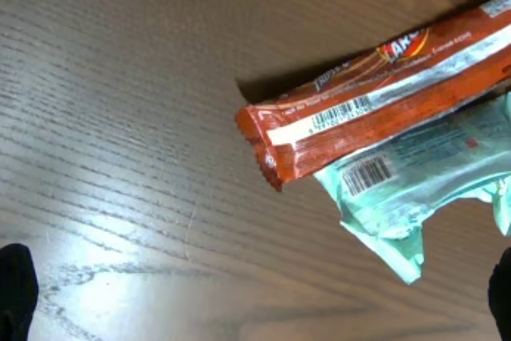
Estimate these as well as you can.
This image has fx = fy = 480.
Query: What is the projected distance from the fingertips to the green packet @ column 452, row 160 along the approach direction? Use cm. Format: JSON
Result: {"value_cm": 13.7}
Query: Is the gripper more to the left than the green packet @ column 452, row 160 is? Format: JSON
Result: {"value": true}
